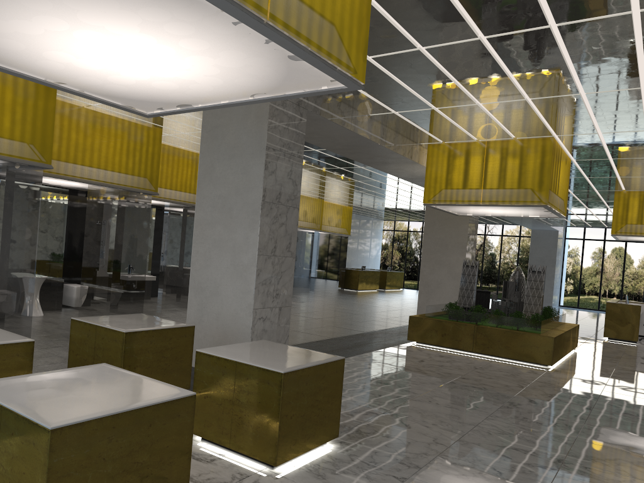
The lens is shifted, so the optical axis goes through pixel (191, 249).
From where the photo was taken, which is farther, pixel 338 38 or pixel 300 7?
pixel 338 38

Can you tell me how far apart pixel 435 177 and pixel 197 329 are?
9.09 metres

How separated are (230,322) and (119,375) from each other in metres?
5.25

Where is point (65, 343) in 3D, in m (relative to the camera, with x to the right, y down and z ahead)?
(-2.83, 2.11, 12.02)

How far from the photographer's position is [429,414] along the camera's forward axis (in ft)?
28.9

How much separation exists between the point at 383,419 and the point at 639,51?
22.5 feet

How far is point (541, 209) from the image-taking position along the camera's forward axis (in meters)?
14.4

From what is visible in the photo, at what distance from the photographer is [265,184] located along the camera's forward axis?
9.94 m

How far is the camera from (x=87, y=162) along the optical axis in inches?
569

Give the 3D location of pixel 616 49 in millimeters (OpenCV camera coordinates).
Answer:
(6394, -3003, 8072)

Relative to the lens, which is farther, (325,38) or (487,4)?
(487,4)

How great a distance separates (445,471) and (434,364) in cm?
731

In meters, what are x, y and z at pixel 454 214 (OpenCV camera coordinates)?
(8.64, -1.17, 17.64)

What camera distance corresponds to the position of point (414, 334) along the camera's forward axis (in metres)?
16.0

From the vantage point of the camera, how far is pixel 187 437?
15.6 feet

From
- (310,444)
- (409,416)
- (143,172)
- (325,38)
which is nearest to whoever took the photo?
(325,38)

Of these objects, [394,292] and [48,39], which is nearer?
[48,39]

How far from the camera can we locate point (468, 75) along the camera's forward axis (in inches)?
380

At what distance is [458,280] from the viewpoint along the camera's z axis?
2035cm

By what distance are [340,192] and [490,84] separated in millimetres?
19699

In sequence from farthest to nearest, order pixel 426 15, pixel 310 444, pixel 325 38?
pixel 426 15 > pixel 310 444 > pixel 325 38

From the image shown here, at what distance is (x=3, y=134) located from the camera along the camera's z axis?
10921 mm

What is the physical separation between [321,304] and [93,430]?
23.6 m
